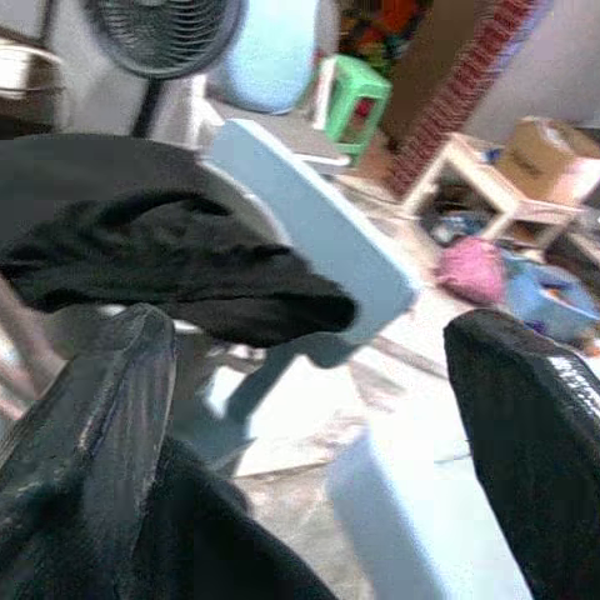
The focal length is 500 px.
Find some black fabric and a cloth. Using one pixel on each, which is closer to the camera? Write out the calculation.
Black fabric: pixel (578, 481), depth: about 6.4 cm
Cloth: pixel (169, 250), depth: about 49.4 cm
Compare the depths: 6.4 < 49.4
Closer: black fabric
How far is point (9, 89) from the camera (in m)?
0.921
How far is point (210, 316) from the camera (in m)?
0.473
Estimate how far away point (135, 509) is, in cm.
7.6
